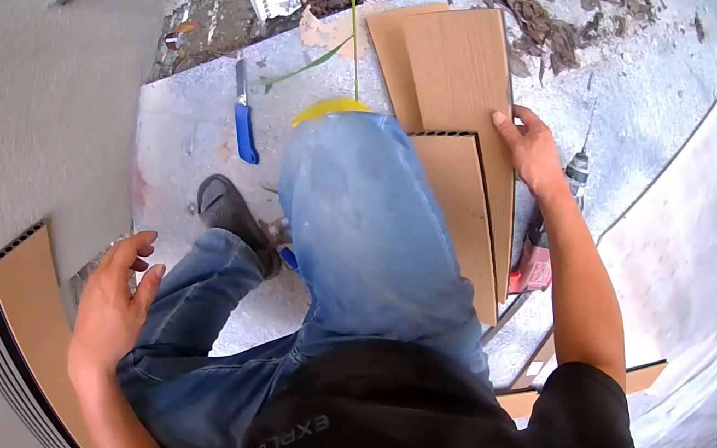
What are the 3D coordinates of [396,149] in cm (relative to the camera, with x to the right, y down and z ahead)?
(4.5, -9.0, 39.8)

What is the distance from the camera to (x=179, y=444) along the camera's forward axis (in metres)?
0.32

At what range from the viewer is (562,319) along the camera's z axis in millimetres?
352

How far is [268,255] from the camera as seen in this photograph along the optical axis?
2.405 feet

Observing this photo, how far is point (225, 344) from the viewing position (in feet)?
2.95

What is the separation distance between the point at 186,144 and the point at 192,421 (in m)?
0.56

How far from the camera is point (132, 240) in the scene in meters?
0.30

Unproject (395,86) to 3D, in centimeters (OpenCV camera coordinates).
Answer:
(6.2, -23.4, 53.8)

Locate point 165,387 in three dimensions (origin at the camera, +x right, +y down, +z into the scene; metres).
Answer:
(-0.247, 0.199, 0.341)

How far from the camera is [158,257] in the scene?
0.78 meters

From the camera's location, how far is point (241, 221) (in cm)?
68.7

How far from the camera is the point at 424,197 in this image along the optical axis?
397mm

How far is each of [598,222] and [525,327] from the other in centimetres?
35.7

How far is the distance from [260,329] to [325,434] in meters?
0.70

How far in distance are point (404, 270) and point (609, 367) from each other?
27.6cm

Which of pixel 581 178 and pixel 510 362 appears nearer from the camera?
pixel 581 178

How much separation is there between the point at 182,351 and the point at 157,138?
500 mm

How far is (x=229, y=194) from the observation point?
670mm

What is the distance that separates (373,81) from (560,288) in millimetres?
472

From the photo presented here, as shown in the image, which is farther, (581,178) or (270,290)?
(270,290)
